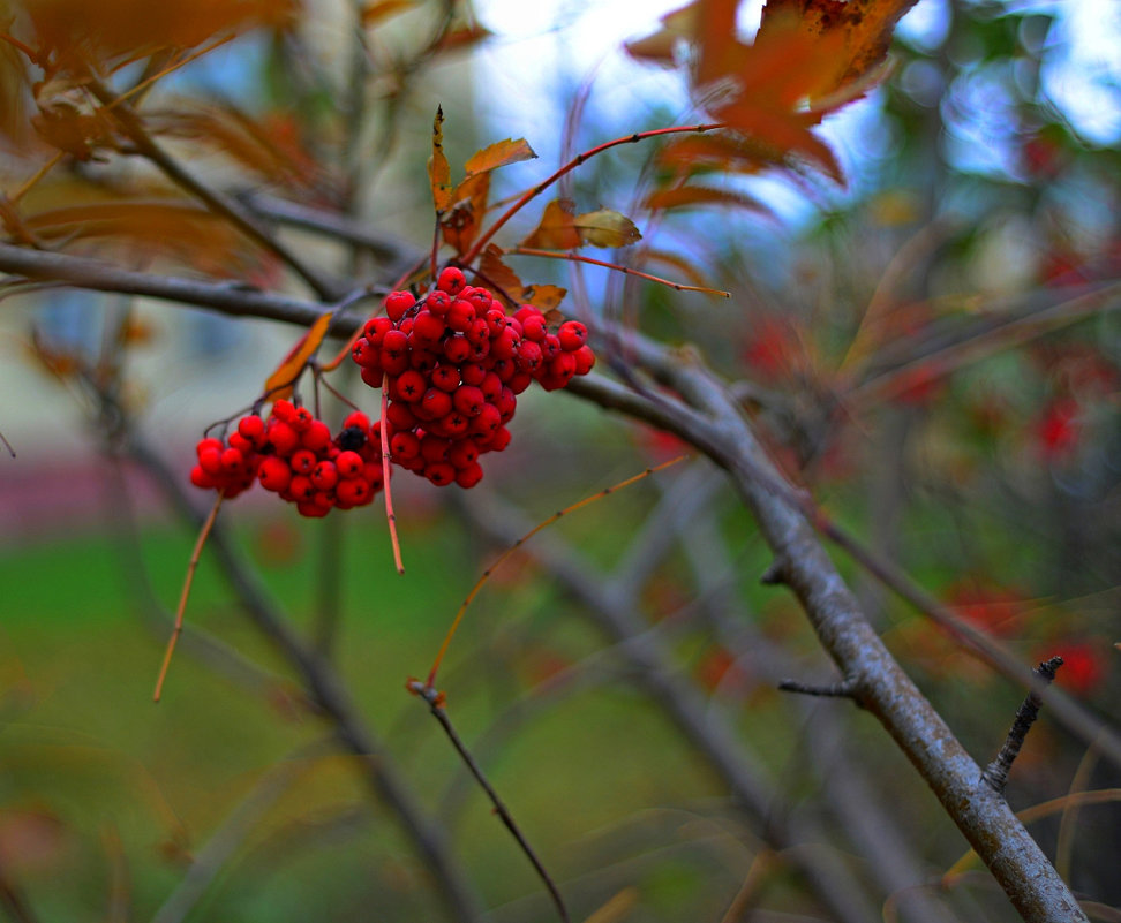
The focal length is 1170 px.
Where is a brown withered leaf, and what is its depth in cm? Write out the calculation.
Position in the image: (701, 198)
Edge pixels: (646, 197), (769, 209)
Size in pixels = √((769 - 646)² + (209 - 197)²) = 124 px
Real size ≈ 4.2 cm
Distance from the camera = focal length × real size / size in pixels = 1170 × 4.2 / 124 = 39.6 cm
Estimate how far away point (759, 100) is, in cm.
33.7
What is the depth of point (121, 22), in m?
0.28
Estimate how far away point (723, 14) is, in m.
0.36
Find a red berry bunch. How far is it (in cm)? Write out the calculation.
Position in the image: (460, 373)
Edge pixels: (386, 410), (576, 320)
Size in pixels = √((576 - 386)² + (410 - 320)²) = 210 px
Real size ≈ 5.6 cm
Distance from the camera = focal length × real size / size in pixels = 1170 × 5.6 / 210 = 31.2 cm
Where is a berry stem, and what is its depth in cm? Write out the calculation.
Position in the image: (569, 168)
Edge pixels: (460, 258), (721, 122)
Size in pixels = √((721 - 460)² + (258 - 122)²) = 294 px
Real size ≈ 7.8 cm
Distance from the camera = focal length × real size / size in pixels = 1170 × 7.8 / 294 = 31.0 cm
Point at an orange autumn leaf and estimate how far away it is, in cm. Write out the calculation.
Position in the image: (439, 166)
Edge pixels: (437, 106), (441, 213)
Size in pixels = √((441 - 437)² + (213 - 106)²) = 107 px
Real size ≈ 2.8 cm
Distance from the camera = focal length × real size / size in pixels = 1170 × 2.8 / 107 = 30.6 cm
